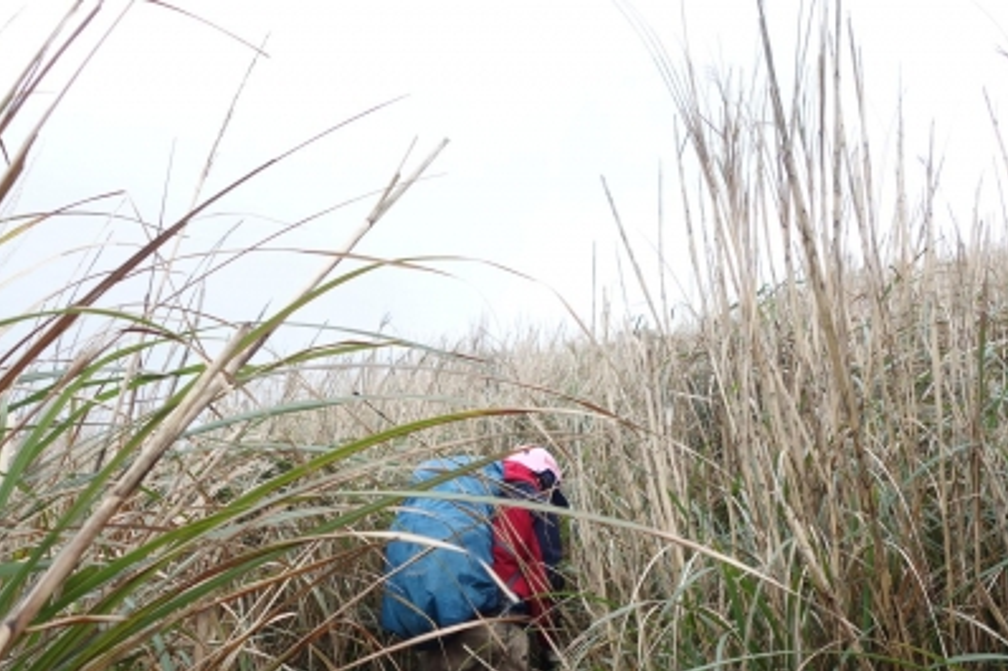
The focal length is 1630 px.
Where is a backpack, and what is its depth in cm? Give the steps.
Pixel: (449, 565)
Edge pixels: (421, 634), (467, 457)
Apparent size = sqrt((467 - 421)^2 + (634 - 457)^2) = 183 px
Real size ≈ 50.0 cm
Depth = focal length * real size / apparent size = 1630 * 50.0 / 183 = 445.4 cm
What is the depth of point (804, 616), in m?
2.860
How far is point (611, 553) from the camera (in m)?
3.692
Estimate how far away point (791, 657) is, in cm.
285.2
